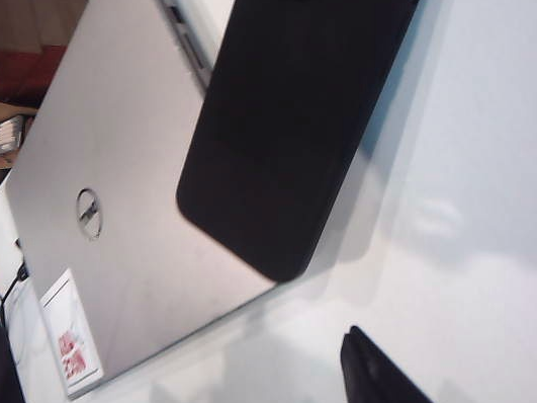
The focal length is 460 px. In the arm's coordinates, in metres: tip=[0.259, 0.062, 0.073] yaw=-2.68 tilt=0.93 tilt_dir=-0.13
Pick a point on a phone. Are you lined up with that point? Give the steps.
Phone: at (304, 94)
Going straight down, the gripper lands at: (443, 245)
Offset right in the picture ≈ -0.052 m
Offset up in the picture ≈ 0.058 m
Picture right, in the arm's axes = (cos(yaw), sin(yaw)) = (cos(-2.68), sin(-2.68)) = (-0.895, -0.445)
Picture up, in the arm's axes = (-sin(yaw), cos(yaw)) = (0.445, -0.895)
Move = offset right × picture right + offset up × picture up = -0.052 × (-0.895, -0.445) + 0.058 × (0.445, -0.895) = (0.072, -0.029) m
Target = tip + move = (0.259, 0.062) + (0.072, -0.029) = (0.331, 0.033) m
Distance to move = √(0.072² + (-0.029)²) = 0.078 m
Lined up (within 0.02 m)? 0.078 ≥ 0.02, so no
